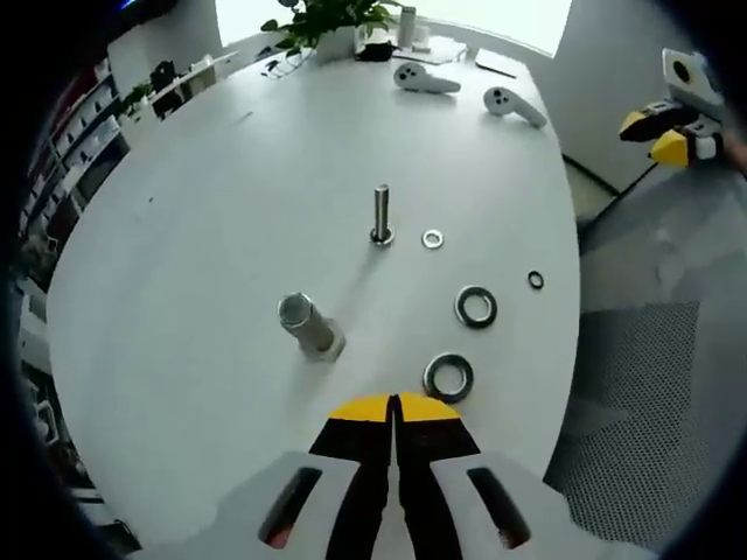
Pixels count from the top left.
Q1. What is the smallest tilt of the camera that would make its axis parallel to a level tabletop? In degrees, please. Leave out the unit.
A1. 63

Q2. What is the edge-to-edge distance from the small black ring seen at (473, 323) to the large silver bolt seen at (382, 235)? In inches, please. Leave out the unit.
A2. 3

